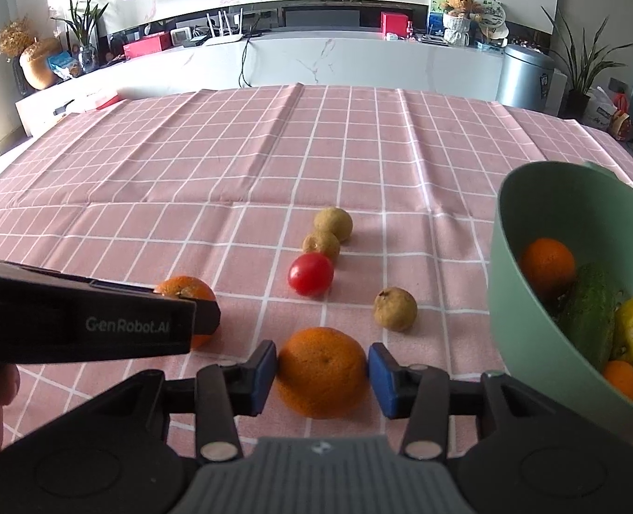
Measured from the camera, is the surface at x=511, y=192 farther than the surface at x=75, y=174? Write 1 for yes and 0 for no.
=> 0
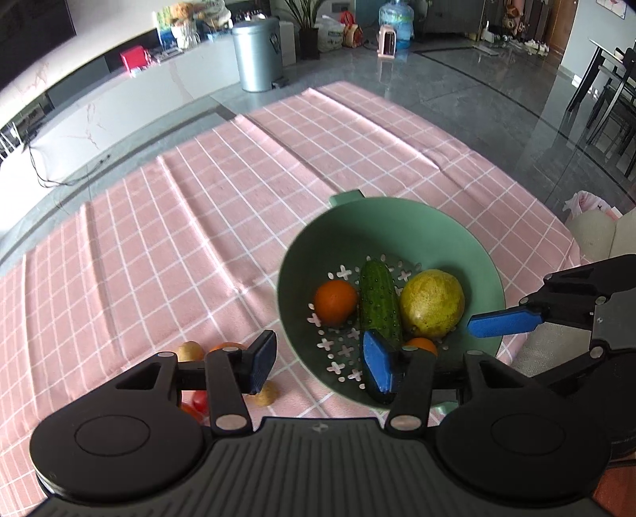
Measured from the camera, is the surface at x=270, y=12 farther than the surface at x=245, y=227? Write 1 for yes and 0 for no.
=> 1
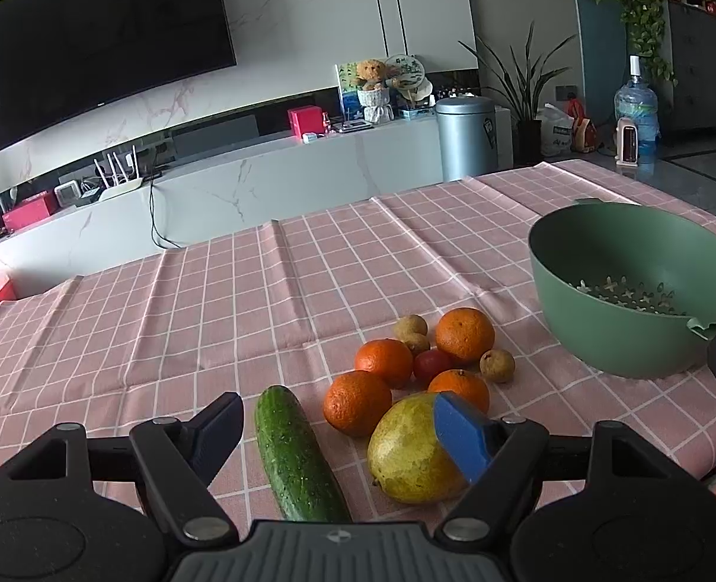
Measured from the camera, is the surface at x=485, y=441 farther than the surface at x=369, y=348? Write 1 for yes and 0 for no.
=> 0
